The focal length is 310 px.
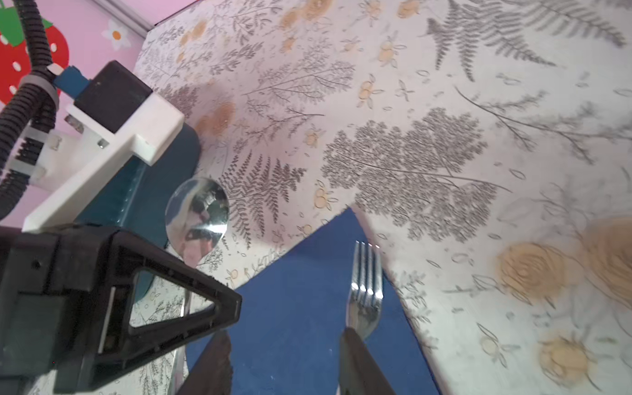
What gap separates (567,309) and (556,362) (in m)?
0.024

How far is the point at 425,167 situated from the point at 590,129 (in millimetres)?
86

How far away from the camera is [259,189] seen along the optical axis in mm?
306

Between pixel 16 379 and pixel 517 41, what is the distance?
0.307 m

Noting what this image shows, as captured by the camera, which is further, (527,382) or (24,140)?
(527,382)

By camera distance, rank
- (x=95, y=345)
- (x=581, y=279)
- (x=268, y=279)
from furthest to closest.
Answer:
(x=268, y=279) > (x=581, y=279) > (x=95, y=345)

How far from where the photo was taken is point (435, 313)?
198mm

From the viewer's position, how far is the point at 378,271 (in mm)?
217

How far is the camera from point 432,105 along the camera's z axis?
0.234 metres

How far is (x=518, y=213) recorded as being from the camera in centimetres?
19.0

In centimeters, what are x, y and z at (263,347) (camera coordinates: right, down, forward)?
(-4.3, 11.0, 25.0)

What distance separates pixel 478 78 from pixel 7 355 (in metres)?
0.281

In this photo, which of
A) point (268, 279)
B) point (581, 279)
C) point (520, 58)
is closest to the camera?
point (581, 279)

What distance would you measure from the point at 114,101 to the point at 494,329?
230 millimetres

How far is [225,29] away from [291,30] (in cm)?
15.1

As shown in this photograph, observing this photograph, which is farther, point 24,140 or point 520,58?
point 520,58

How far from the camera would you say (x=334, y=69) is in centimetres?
29.7

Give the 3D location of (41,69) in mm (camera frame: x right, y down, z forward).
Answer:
(-138, -60, 136)

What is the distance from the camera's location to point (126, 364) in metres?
0.146

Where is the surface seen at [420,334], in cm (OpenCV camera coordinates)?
(6.1, 7.6, 20.0)

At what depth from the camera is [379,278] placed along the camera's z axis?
216 millimetres

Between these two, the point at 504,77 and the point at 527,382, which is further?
the point at 504,77

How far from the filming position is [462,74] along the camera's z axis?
0.228 meters
